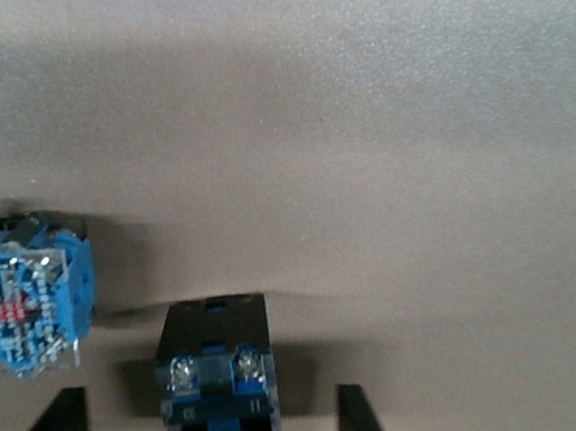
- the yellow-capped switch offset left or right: 0.2 inches to the right.
